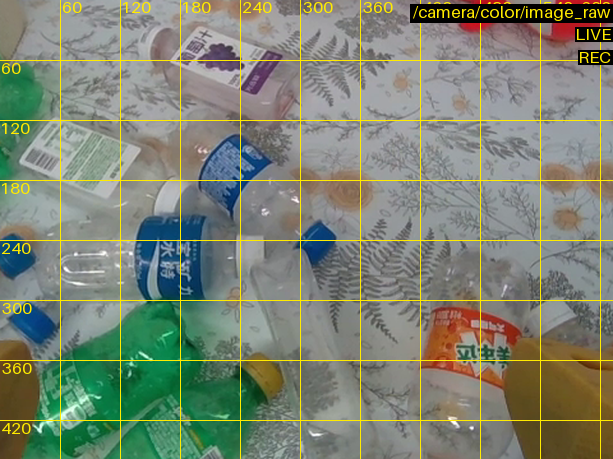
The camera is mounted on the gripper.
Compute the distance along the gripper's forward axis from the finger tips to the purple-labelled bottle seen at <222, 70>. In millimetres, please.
383 mm
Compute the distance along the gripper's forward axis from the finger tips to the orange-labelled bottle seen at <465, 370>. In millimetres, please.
148 mm
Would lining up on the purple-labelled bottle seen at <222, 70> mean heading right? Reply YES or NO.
NO
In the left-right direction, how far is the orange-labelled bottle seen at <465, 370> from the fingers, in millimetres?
116 mm to the right
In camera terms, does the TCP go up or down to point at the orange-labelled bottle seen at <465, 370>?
down
